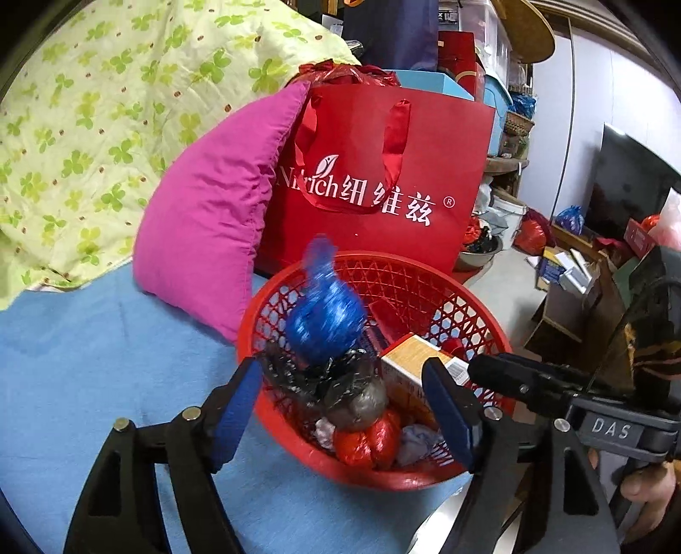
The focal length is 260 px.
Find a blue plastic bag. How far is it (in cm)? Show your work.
Pixel: (324, 322)
Edges: (303, 296), (366, 314)
Apparent span = √((366 - 303)² + (314 - 296)²) = 66 px
Real span ≈ 5.0 cm
Distance = focal length × real span / apparent span = 260 × 5.0 / 66 = 19.7 cm
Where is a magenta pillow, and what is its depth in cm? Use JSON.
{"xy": [202, 226], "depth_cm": 29.8}
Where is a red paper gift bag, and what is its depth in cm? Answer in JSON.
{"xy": [379, 168], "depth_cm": 29.3}
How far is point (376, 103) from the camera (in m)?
0.26
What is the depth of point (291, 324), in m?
0.19
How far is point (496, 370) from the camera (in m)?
0.12
